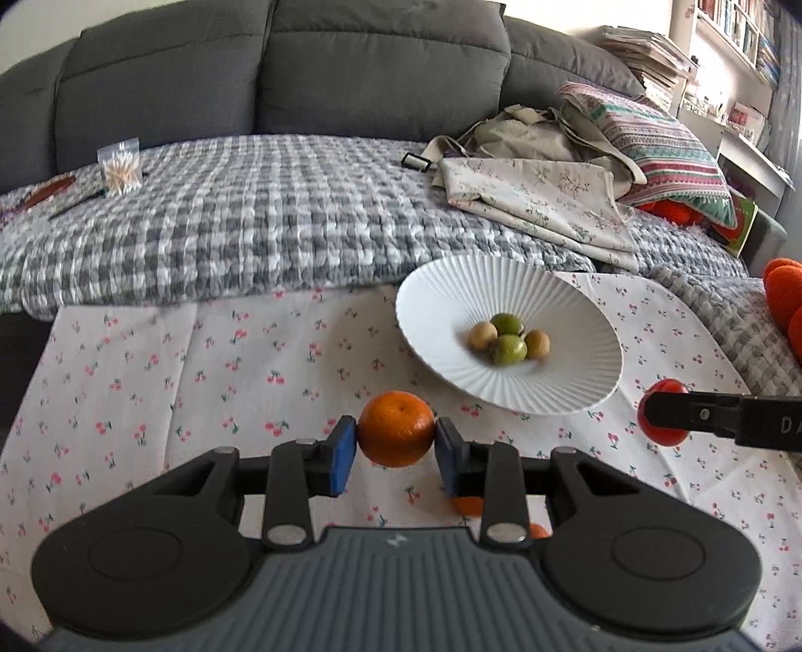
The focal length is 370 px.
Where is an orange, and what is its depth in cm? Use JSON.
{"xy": [396, 424], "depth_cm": 14.3}
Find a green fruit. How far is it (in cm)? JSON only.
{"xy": [508, 324], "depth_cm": 33.8}
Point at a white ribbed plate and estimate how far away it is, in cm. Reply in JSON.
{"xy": [455, 293], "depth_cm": 37.4}
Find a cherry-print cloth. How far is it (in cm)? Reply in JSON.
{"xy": [132, 392], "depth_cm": 26.1}
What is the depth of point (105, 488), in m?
0.194
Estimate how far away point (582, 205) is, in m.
0.534
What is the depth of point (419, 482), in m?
0.241
